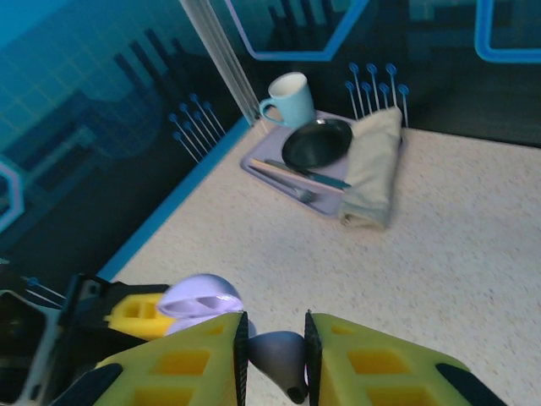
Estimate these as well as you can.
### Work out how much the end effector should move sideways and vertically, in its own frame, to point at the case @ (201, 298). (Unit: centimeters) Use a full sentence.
In the end effector's frame, pointing the fingers straight at the case @ (201, 298) calls for a shift of 3.7cm left and 4.2cm down.

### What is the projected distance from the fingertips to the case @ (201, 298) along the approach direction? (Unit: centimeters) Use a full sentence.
The fingertips would draw level with the case @ (201, 298) after a forward move of 6.0cm.

